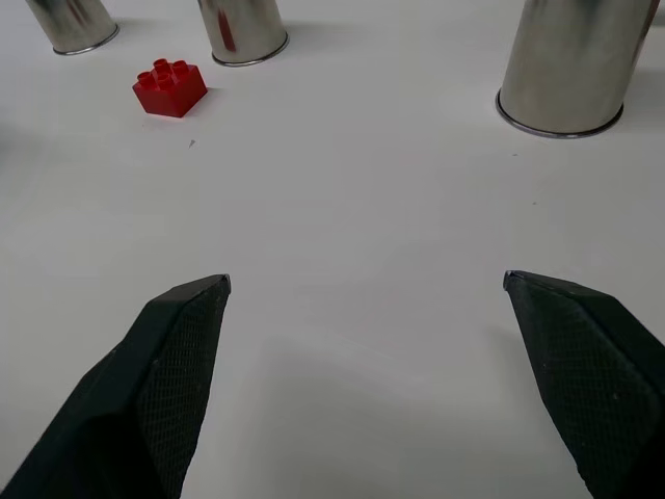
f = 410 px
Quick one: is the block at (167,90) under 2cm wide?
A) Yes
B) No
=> B
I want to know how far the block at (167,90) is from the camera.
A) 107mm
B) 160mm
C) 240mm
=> C
